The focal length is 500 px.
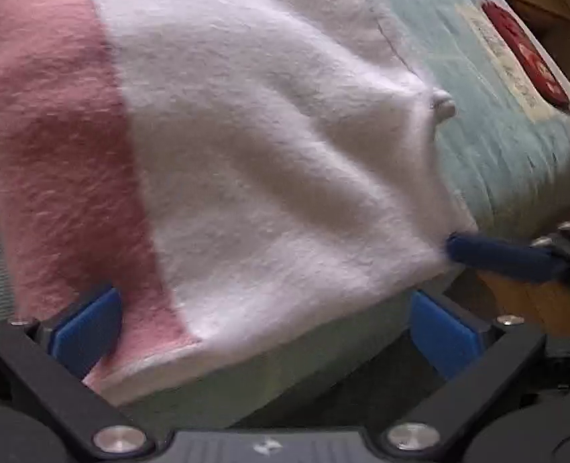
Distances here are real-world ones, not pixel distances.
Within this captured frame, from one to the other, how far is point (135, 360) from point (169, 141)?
0.08 meters

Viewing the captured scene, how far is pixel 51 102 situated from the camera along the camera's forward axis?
6.01 inches

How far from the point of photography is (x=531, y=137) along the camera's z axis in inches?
16.87

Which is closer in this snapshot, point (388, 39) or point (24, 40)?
point (24, 40)

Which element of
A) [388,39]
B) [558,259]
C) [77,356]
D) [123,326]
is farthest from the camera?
[388,39]

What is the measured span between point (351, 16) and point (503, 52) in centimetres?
32.4

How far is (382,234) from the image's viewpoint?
0.22 metres

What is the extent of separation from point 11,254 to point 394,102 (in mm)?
190

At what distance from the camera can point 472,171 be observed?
1.108 feet

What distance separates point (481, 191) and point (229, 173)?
221mm

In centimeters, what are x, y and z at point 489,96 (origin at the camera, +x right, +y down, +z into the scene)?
(18.7, -11.9, 41.7)

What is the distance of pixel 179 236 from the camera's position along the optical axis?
16.8 centimetres

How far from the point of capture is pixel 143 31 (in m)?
0.18

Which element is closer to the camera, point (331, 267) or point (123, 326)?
point (123, 326)

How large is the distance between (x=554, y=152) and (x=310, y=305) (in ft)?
1.26

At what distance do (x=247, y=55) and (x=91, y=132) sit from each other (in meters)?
0.08

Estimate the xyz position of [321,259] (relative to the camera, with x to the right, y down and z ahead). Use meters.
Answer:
(0.015, 0.011, 0.199)

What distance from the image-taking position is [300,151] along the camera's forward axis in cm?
20.8

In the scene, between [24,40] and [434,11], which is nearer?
[24,40]

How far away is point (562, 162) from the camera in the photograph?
45.2 cm

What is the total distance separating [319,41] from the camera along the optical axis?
24.6 centimetres

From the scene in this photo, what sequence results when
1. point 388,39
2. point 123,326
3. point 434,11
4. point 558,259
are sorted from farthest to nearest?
point 434,11, point 388,39, point 558,259, point 123,326

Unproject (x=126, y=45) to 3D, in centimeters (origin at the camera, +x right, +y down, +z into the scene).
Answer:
(-6.0, -6.9, 17.2)
